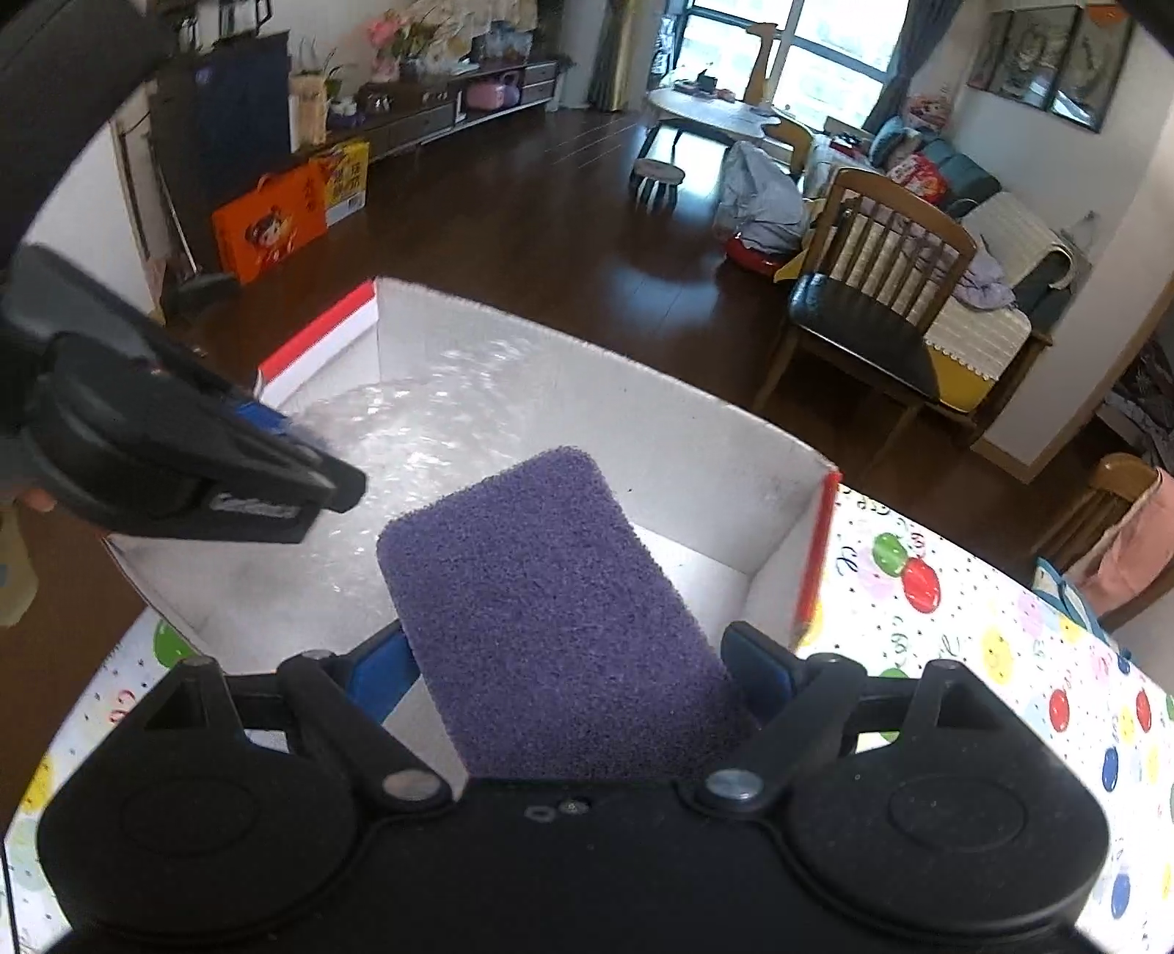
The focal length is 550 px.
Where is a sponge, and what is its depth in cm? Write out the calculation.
Position in the image: (544, 617)
Edge pixels: (431, 697), (673, 585)
Apparent size = √((673 - 431)² + (697 - 585)²) = 267 px
Real size ≈ 6.3 cm
Distance = focal length · real size / apparent size = 550 · 6.3 / 267 = 13.0 cm
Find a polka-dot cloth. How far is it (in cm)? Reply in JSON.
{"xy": [991, 661], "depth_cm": 31.6}
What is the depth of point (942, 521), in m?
1.42
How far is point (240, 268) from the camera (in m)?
1.52
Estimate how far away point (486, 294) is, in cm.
171.2
